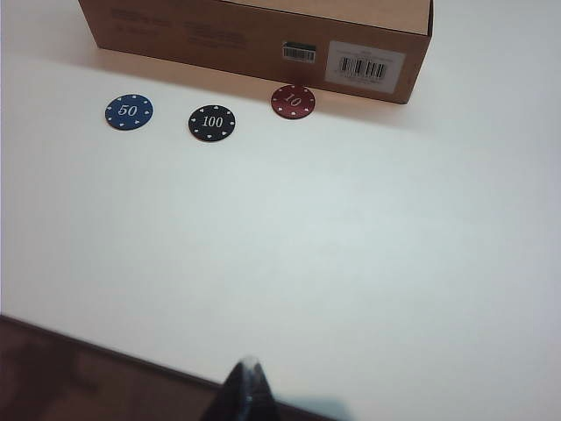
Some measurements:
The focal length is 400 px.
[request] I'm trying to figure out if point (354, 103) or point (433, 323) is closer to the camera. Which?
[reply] point (433, 323)
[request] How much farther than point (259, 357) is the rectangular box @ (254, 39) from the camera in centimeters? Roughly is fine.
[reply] 9
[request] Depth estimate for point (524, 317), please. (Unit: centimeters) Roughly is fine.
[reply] 26
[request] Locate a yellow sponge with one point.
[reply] no yellow sponge in view
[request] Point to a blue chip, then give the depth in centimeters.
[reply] (129, 112), 33cm
